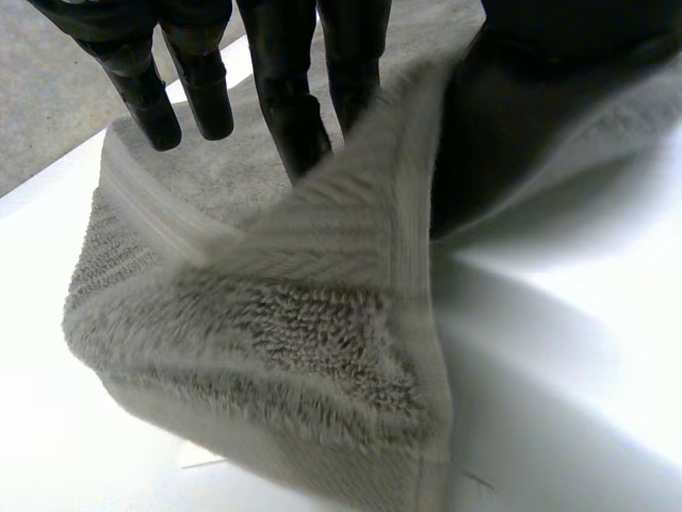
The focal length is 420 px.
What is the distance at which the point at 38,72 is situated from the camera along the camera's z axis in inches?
22.17

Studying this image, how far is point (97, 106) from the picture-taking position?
615 millimetres

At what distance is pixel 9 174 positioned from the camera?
0.58 meters

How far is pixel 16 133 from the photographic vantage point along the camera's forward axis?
0.57 meters

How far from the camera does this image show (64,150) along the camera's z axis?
608mm

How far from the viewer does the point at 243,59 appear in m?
0.58

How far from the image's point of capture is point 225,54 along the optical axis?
644 millimetres

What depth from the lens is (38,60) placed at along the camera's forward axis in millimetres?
559
